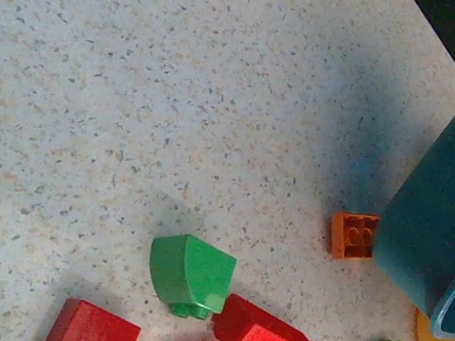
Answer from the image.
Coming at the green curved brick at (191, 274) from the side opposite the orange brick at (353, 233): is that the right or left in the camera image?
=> left
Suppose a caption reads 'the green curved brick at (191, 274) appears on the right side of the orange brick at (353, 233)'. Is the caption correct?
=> no
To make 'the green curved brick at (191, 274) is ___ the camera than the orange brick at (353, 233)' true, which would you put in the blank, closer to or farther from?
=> closer to
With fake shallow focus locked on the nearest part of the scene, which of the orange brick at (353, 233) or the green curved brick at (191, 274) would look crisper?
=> the green curved brick
